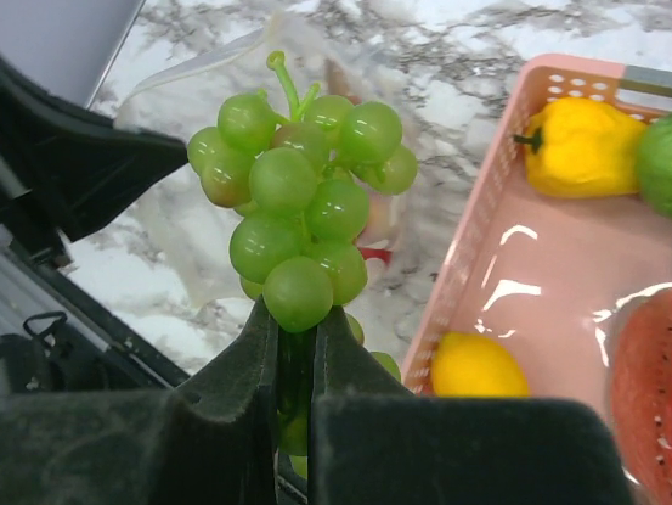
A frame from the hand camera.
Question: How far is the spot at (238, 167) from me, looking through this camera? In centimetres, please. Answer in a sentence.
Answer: The camera depth at the spot at (238, 167) is 14.0 cm.

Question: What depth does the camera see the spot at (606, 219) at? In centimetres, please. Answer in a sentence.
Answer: The z-distance from the camera to the spot at (606, 219) is 38.0 cm.

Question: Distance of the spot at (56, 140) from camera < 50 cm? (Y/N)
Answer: Y

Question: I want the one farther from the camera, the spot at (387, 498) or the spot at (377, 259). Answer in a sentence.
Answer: Given the spot at (387, 498) and the spot at (377, 259), the farther one from the lens is the spot at (377, 259).

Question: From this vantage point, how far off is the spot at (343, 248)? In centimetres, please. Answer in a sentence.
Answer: In camera coordinates, the spot at (343, 248) has a depth of 13.3 cm.

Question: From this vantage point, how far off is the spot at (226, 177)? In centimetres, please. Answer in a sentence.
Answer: The image puts the spot at (226, 177) at a depth of 14.0 cm.

